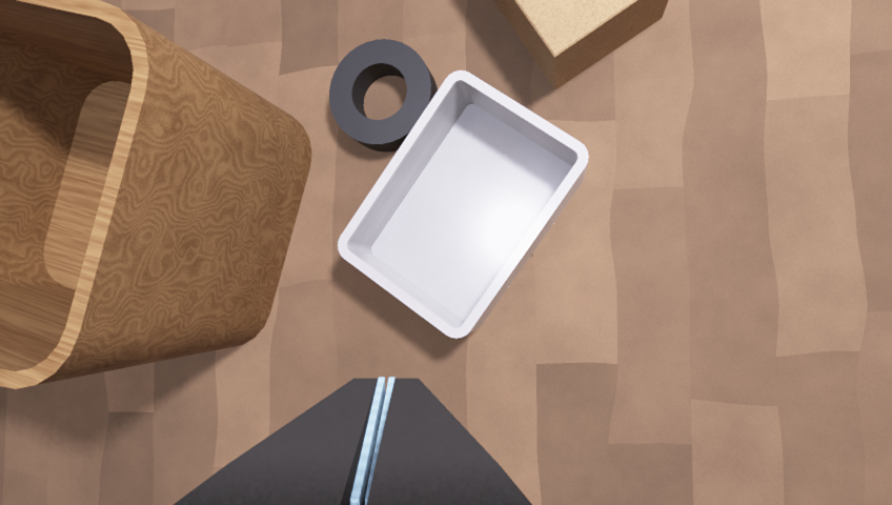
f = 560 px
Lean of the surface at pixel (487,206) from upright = 90°
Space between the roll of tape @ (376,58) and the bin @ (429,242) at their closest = 8 millimeters
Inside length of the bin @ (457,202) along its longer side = 102 millimeters
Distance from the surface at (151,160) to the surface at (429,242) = 147 millimeters
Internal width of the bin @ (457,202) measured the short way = 72 millimeters
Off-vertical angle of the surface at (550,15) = 90°
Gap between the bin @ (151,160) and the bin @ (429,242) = 48 millimeters
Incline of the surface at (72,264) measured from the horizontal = 0°
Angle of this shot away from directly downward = 12°
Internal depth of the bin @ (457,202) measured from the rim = 38 millimeters
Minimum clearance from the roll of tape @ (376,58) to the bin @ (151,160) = 24 millimeters
